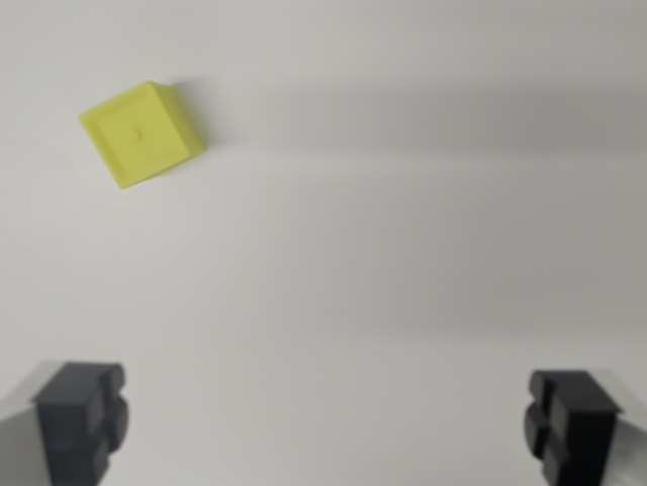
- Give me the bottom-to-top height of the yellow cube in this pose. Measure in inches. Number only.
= 2.0
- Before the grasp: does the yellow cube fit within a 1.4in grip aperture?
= No
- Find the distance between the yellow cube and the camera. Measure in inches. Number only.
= 13.6
